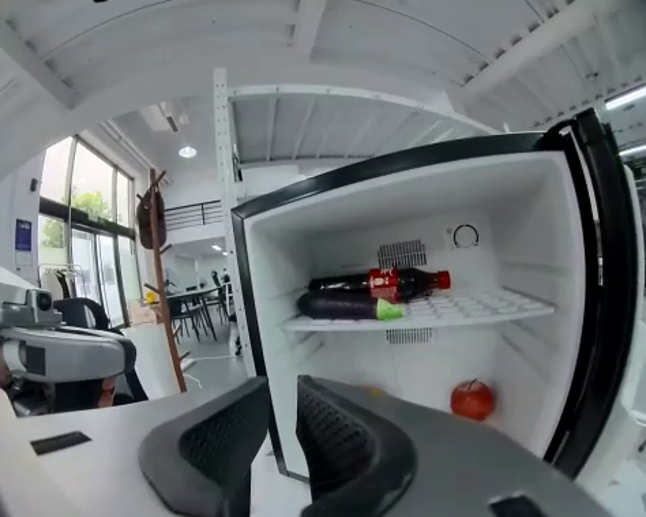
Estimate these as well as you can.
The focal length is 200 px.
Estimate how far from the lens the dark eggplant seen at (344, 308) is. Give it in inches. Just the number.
10.8
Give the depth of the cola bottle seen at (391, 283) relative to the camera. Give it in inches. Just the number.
12.6
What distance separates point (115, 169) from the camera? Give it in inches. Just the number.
136.9
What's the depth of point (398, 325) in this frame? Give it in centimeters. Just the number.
23.1
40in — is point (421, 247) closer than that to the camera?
Yes.
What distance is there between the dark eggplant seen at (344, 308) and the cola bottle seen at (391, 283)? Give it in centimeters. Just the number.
9.6
